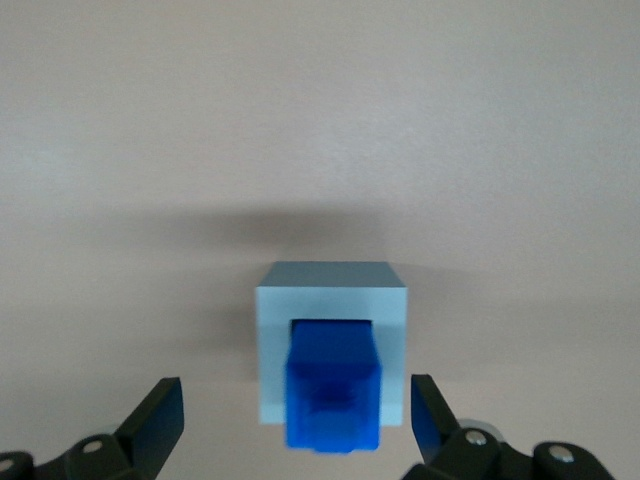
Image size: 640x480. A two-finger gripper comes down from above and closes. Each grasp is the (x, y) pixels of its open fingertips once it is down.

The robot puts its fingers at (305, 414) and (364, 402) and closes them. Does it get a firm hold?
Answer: No

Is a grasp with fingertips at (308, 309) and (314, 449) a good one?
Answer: Yes

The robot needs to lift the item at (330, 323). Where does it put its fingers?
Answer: [[252, 391], [413, 392]]

